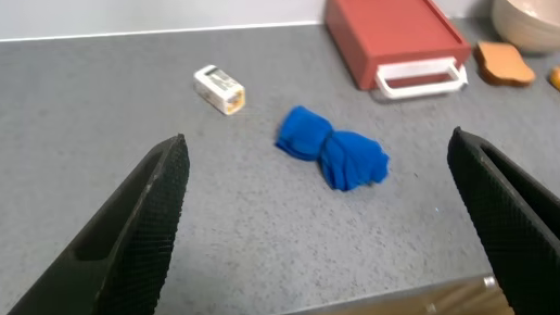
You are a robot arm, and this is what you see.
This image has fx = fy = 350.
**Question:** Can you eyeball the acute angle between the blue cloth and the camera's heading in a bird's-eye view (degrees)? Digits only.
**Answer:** 55

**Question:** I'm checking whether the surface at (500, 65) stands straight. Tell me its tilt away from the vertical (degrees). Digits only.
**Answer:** 90

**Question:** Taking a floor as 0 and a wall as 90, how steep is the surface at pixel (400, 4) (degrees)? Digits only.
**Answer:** 0

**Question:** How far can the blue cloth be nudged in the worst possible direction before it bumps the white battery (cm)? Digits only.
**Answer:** 8.7

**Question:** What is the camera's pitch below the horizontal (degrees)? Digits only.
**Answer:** 54

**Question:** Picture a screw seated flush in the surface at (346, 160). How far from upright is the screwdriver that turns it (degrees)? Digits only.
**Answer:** 45

